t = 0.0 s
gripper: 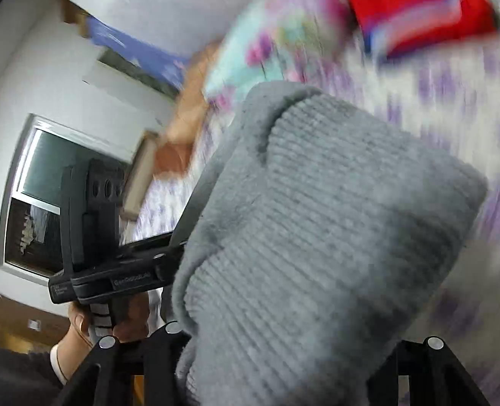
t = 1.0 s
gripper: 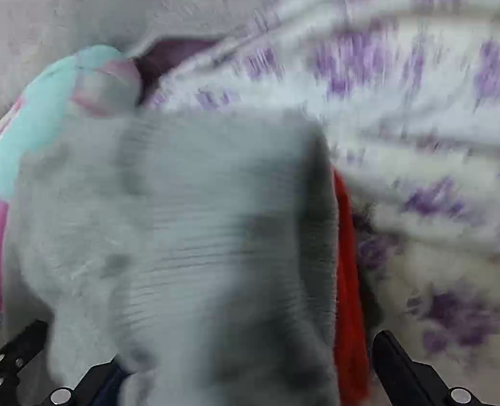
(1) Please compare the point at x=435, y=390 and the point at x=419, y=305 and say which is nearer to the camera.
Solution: point at x=435, y=390
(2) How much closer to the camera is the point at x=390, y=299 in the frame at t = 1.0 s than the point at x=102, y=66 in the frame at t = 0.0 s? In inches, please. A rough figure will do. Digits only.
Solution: 40
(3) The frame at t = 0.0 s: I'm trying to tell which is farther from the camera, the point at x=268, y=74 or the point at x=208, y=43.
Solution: point at x=208, y=43
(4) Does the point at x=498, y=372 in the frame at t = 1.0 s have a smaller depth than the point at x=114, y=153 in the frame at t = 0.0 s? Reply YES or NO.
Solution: YES.
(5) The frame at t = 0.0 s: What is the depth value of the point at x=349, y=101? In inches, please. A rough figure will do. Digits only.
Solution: 11
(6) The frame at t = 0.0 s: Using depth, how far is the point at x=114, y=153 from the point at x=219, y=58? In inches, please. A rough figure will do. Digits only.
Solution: 48
